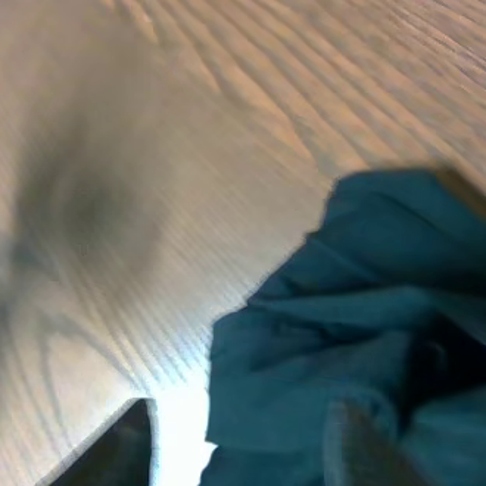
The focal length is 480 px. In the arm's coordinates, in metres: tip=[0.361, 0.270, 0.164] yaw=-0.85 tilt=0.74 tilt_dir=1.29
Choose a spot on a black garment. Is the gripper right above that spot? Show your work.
Black garment: at (405, 324)
Going straight down, the gripper lands at: (373, 387)
Offset right in the picture ≈ 0.012 m
Offset up in the picture ≈ 0.028 m
Picture right, in the arm's axes = (cos(yaw), sin(yaw)) = (cos(-0.85), sin(-0.85)) = (0.660, -0.751)
Picture up, in the arm's axes = (-sin(yaw), cos(yaw)) = (0.751, 0.660)
Move = offset right · picture right + offset up · picture up = 0.012 · (0.660, -0.751) + 0.028 · (0.751, 0.660) = (0.029, 0.009) m
New position = tip + move = (0.361, 0.270) + (0.029, 0.009) = (0.390, 0.279) m
Length of the move = √(0.029² + 0.009²) = 0.030 m
Lined up (within 0.02 m)? 0.030 ≥ 0.02, so no
